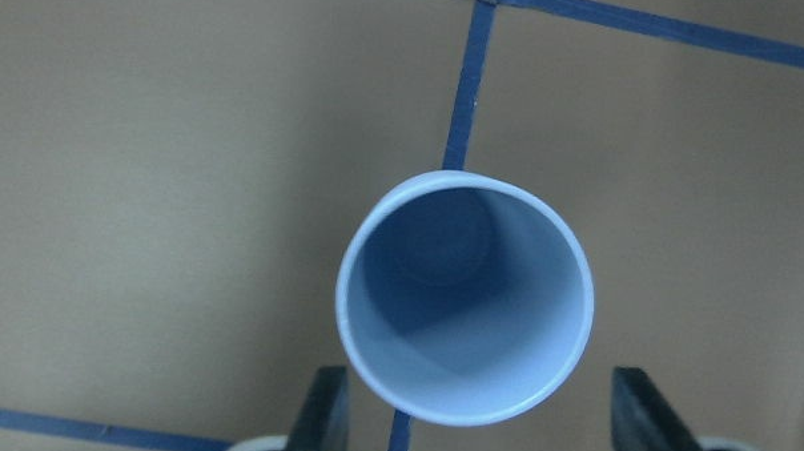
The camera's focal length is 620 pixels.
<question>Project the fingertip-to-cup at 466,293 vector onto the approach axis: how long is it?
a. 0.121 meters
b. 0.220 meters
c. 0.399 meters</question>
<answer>a. 0.121 meters</answer>
